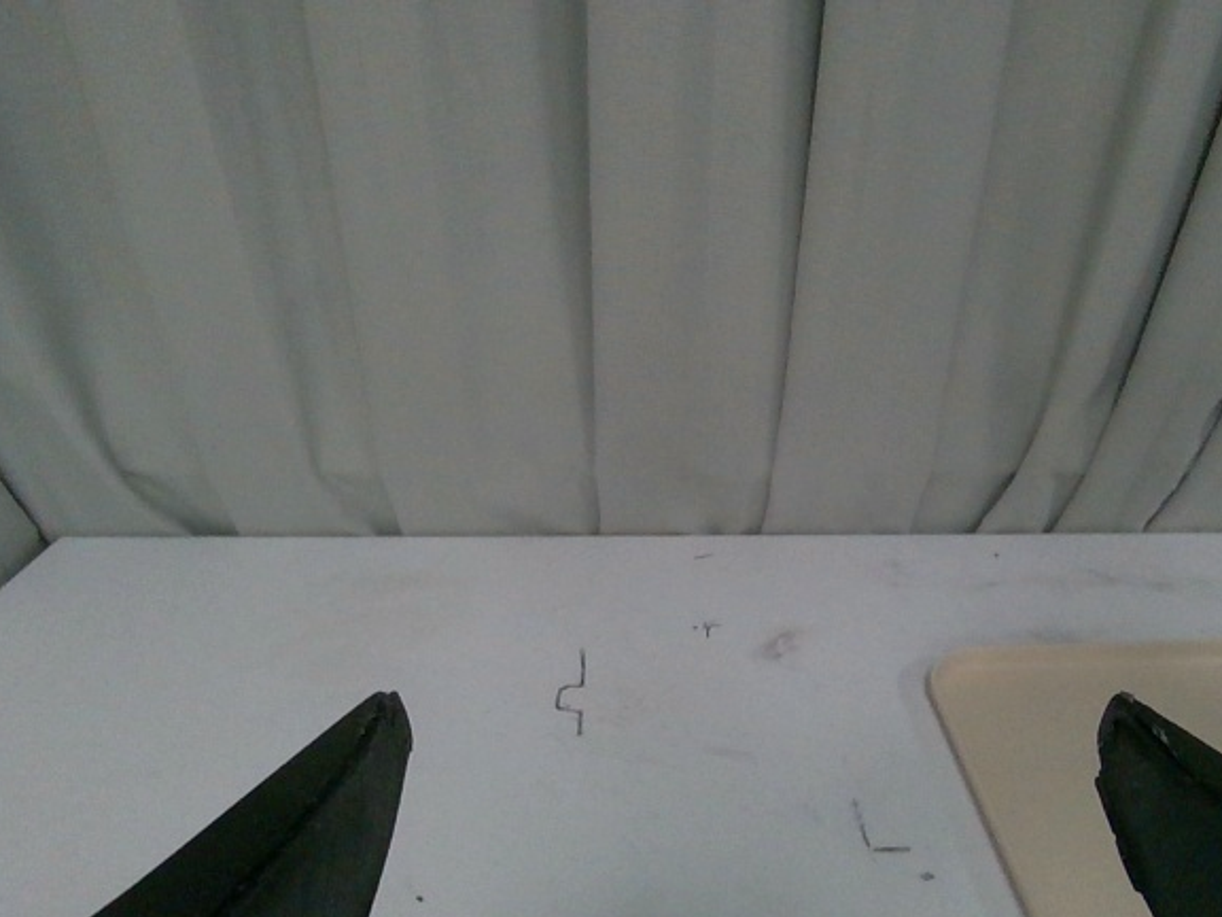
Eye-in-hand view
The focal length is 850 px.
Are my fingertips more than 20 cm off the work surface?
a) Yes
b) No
a) Yes
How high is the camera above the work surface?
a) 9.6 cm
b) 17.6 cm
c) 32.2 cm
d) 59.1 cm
c) 32.2 cm
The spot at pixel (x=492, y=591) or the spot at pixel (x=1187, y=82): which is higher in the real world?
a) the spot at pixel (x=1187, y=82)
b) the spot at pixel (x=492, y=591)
a) the spot at pixel (x=1187, y=82)
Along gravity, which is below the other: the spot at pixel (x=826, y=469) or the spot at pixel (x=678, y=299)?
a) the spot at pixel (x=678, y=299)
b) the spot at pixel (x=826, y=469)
b) the spot at pixel (x=826, y=469)
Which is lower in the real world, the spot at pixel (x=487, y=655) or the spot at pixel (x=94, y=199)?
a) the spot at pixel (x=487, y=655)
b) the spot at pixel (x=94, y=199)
a) the spot at pixel (x=487, y=655)
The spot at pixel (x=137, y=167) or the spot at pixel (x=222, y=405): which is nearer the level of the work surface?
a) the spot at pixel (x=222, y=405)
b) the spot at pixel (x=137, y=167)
a) the spot at pixel (x=222, y=405)
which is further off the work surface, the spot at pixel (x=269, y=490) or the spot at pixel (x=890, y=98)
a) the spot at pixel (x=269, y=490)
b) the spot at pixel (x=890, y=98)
b) the spot at pixel (x=890, y=98)
